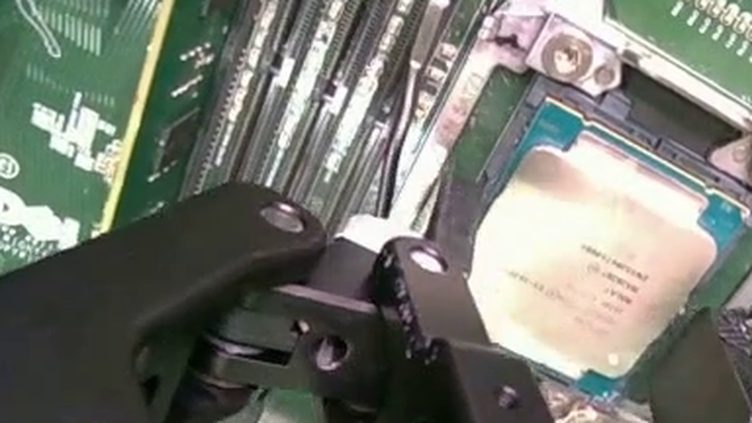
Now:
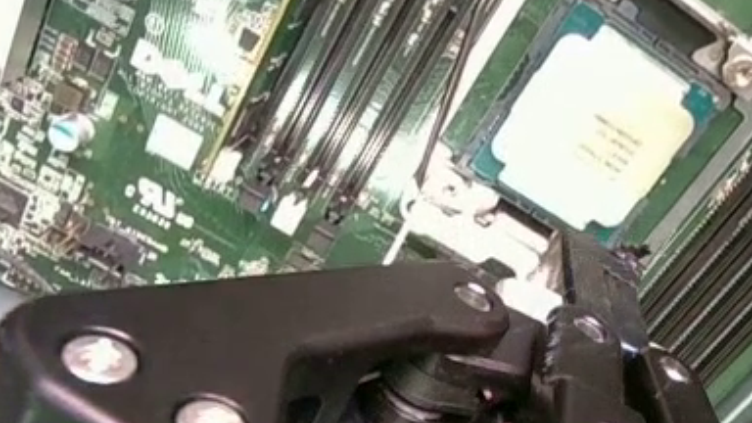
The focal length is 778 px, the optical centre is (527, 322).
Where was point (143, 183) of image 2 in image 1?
hidden
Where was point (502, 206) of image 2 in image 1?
hidden
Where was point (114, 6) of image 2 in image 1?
out of view
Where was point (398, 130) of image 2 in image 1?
hidden
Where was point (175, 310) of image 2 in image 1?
on the gripper
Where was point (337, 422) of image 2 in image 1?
on the gripper
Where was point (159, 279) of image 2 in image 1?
out of view
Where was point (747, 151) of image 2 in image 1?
out of view
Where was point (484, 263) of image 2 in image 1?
out of view
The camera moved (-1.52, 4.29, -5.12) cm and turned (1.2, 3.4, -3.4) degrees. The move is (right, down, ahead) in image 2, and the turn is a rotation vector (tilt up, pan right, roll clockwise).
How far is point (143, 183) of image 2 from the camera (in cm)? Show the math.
In image 1: hidden, so can't triangulate
Estimated depth ≈ 22.3 cm
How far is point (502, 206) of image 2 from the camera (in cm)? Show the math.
In image 1: hidden, so can't triangulate
Estimated depth ≈ 22.0 cm
